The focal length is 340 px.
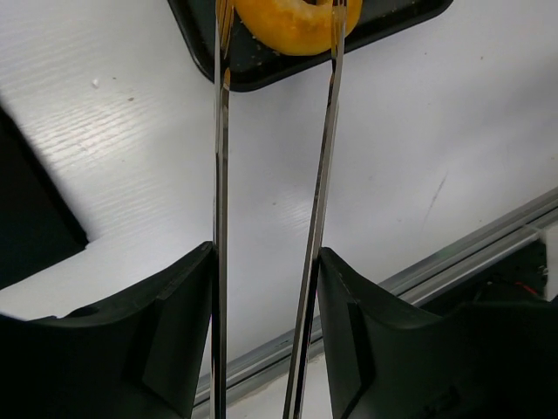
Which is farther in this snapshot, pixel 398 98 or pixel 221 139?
pixel 398 98

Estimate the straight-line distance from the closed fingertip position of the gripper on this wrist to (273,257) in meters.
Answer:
0.181

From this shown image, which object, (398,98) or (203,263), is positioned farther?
(398,98)

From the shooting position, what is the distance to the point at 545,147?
0.397 m

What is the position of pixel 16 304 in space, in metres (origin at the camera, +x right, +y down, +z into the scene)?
(-0.209, 0.073, 0.269)

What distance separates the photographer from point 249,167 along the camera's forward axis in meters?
0.297

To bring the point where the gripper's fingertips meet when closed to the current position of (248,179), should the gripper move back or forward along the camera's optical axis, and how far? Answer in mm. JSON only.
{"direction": "forward", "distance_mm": 150}

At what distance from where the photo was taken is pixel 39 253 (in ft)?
0.817

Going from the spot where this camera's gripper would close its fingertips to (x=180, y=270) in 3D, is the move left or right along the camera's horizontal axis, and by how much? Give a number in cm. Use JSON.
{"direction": "left", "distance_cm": 2.5}

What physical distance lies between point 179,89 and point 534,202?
17.00 inches

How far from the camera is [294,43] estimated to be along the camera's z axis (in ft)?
0.801

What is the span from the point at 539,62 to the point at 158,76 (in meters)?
0.386

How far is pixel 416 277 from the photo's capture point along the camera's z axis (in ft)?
1.294

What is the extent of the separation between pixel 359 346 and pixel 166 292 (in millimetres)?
51

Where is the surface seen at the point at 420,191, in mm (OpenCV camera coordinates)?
(149, -22, 360)

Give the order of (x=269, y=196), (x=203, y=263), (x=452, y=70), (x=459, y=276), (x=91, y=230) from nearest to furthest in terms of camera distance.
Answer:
(x=203, y=263) → (x=91, y=230) → (x=269, y=196) → (x=452, y=70) → (x=459, y=276)

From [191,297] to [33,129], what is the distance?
216 millimetres

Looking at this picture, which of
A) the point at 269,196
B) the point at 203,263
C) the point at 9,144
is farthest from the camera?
the point at 269,196

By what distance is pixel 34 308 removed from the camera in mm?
275

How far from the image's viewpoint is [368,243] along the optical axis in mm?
358

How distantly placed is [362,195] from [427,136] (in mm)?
90

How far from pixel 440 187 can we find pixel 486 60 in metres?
0.132

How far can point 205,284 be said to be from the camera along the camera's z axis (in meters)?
0.127

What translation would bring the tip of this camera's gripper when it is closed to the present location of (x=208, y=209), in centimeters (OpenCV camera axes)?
(-5.5, -1.9, 14.7)

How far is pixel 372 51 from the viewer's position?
30.1 cm

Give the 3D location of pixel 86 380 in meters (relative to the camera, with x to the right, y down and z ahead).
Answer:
(-0.032, 0.028, 0.056)
